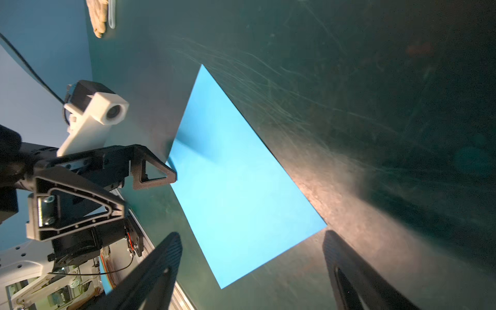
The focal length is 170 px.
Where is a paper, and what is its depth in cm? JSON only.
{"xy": [250, 213], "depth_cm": 18.1}
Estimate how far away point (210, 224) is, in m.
0.232
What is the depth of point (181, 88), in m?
0.235
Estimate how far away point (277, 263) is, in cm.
16.7
